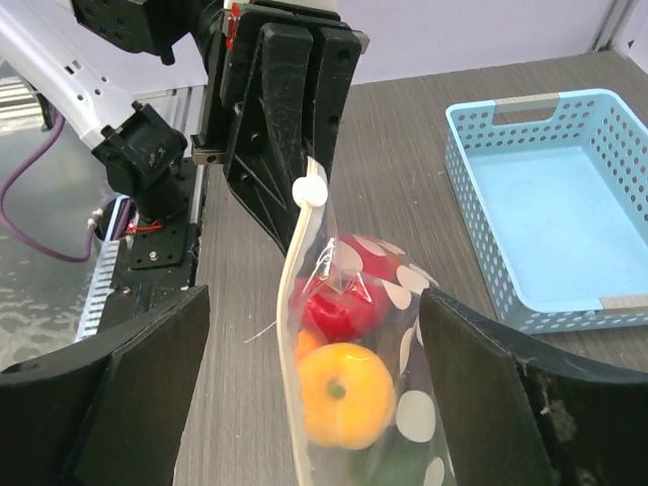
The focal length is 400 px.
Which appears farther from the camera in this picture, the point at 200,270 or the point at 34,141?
the point at 34,141

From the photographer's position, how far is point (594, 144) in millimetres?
520

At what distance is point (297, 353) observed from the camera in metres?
0.189

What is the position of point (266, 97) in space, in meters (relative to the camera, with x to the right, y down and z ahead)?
(-0.024, -0.070, 0.185)

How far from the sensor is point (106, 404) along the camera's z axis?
0.078 meters

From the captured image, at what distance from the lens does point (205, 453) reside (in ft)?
1.206

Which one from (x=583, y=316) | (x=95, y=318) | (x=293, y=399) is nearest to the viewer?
(x=293, y=399)

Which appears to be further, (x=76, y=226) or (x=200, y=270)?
(x=76, y=226)

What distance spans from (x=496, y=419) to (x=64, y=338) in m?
0.496

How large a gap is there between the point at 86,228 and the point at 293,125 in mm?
476

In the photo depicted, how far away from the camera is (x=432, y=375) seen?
0.132 metres

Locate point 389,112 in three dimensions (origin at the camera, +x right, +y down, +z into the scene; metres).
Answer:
(0.114, -0.218, 0.641)

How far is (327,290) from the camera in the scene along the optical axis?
211 millimetres

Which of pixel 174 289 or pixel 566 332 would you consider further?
pixel 174 289

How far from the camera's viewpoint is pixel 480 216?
42.6cm

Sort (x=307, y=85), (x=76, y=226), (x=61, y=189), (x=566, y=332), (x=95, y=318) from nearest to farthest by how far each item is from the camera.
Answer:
(x=307, y=85) → (x=566, y=332) → (x=95, y=318) → (x=76, y=226) → (x=61, y=189)

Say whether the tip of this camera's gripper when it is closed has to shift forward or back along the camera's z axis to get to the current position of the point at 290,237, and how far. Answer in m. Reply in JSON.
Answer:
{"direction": "forward", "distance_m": 0.068}

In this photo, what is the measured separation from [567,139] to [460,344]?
555 millimetres

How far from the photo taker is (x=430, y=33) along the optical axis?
2.258ft

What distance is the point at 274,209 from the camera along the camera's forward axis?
0.227 m

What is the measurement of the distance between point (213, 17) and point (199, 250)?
325mm

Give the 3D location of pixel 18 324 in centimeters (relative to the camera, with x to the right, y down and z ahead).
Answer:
(-35.7, 9.1, 46.8)

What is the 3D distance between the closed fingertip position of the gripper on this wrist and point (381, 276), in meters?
0.092

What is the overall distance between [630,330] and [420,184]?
28.3cm

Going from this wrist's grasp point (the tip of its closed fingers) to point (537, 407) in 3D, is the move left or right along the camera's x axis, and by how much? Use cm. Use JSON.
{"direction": "right", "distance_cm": 4.1}

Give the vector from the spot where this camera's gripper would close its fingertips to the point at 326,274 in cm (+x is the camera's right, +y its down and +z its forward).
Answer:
(0.6, -0.4, 5.6)

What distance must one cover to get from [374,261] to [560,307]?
0.640ft
